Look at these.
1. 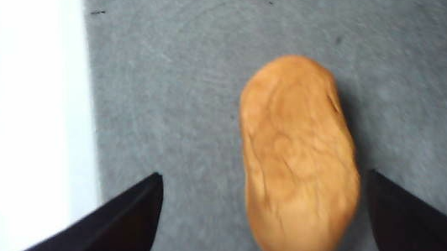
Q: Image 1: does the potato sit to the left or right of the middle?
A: right
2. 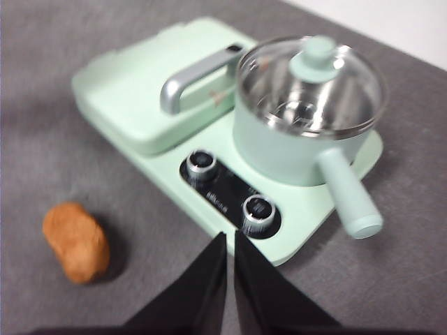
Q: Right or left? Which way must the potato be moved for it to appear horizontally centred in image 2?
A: right
